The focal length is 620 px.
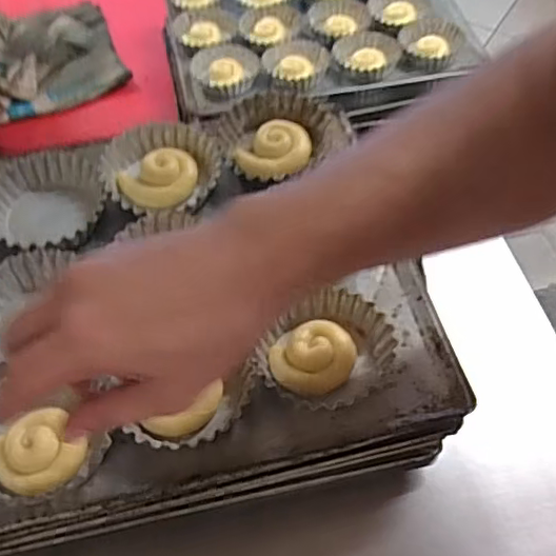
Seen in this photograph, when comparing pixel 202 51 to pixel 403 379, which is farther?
pixel 202 51

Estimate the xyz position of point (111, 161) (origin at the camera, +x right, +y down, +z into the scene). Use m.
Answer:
(-0.145, -0.098, 0.561)

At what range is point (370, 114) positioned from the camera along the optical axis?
0.98 m

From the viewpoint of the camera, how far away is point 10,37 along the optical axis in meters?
1.17

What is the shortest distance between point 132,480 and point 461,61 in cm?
82.3

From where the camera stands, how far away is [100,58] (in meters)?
1.11

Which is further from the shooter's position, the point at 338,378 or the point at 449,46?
the point at 449,46

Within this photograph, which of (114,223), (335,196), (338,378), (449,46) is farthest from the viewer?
(449,46)

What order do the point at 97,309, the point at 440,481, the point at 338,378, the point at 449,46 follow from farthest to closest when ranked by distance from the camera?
the point at 449,46
the point at 440,481
the point at 338,378
the point at 97,309

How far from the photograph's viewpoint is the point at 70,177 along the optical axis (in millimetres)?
568

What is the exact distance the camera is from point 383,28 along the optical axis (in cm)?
102.0

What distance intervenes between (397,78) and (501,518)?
2.264 ft

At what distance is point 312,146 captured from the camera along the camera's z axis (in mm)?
568

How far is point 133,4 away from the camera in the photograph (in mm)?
1611

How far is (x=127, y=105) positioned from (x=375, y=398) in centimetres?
81.9

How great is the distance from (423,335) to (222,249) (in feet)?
0.71

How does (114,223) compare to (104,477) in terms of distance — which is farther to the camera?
(114,223)

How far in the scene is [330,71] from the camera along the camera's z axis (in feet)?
3.21

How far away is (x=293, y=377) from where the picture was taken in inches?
17.09

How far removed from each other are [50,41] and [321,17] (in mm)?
452

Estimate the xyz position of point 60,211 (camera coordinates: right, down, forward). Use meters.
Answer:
(-0.189, -0.056, 0.557)

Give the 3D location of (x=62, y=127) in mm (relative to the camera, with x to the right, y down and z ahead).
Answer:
(-348, -237, 1053)

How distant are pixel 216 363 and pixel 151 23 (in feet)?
5.07
